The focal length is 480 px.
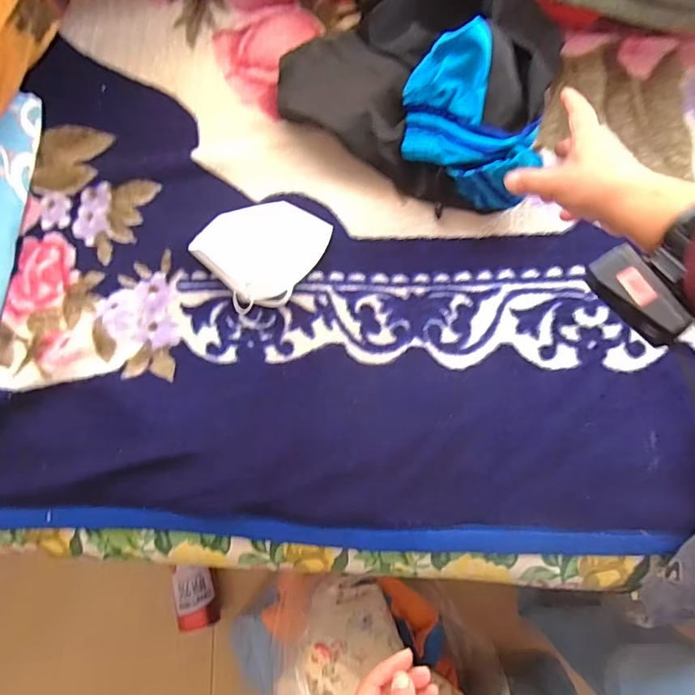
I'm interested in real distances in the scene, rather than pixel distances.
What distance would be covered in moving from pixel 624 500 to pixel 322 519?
0.300 m

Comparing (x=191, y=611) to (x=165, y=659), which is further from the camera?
(x=165, y=659)

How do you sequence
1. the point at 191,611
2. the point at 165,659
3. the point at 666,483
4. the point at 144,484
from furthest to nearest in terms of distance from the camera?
the point at 165,659 → the point at 191,611 → the point at 144,484 → the point at 666,483

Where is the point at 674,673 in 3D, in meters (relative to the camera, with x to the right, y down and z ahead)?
(0.366, 0.365, 0.536)

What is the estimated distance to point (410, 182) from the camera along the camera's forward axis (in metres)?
0.509

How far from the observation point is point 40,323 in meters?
0.519

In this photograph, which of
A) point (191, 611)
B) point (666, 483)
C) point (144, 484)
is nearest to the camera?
point (666, 483)

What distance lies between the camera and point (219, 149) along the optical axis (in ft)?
1.725

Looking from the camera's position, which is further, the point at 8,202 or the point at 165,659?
the point at 165,659

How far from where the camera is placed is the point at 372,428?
49.9 cm

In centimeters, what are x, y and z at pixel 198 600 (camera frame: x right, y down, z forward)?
(-30.5, 51.9, 98.2)

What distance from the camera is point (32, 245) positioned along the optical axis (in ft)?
1.742

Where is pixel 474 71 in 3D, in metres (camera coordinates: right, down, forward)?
(0.117, -0.254, 0.442)

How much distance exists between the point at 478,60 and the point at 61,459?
0.575 meters

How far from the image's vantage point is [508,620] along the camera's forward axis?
878 mm

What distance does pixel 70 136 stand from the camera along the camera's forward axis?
535 mm

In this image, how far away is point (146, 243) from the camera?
0.532m

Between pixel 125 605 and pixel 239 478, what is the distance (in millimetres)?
1520

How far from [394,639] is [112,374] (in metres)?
0.653

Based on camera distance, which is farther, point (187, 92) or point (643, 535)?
point (187, 92)

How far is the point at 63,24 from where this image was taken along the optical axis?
0.536 m

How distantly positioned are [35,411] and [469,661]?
2.791ft

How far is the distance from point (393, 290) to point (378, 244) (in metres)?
0.054
